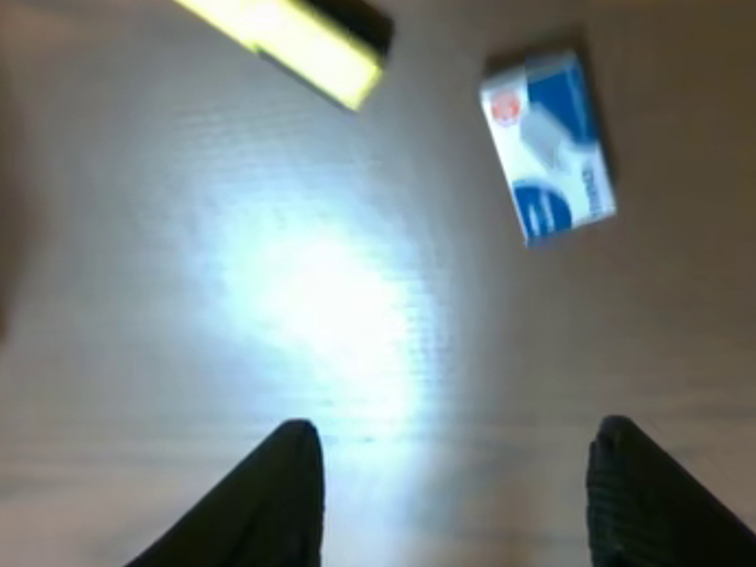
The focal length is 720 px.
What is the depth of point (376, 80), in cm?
22.3
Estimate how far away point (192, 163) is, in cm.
23.4
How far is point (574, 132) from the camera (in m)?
0.217
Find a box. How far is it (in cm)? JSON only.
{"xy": [535, 97], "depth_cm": 21.2}
